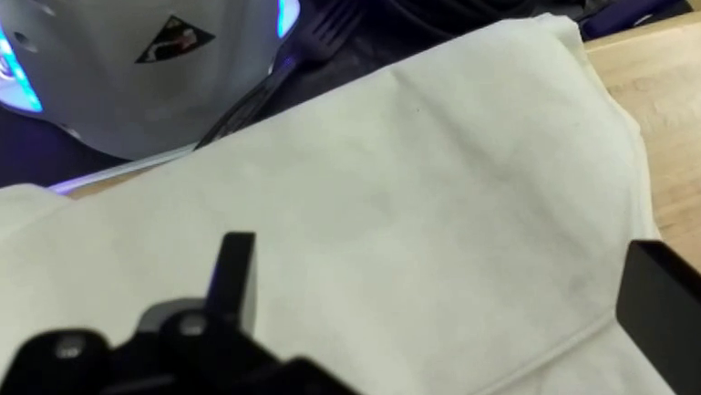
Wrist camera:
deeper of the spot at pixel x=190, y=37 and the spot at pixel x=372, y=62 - The spot at pixel x=372, y=62.
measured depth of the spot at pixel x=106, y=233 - 25.4cm.
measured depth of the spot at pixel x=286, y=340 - 25.3cm.
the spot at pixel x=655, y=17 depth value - 40.7cm.
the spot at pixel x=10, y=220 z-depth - 24.9cm.
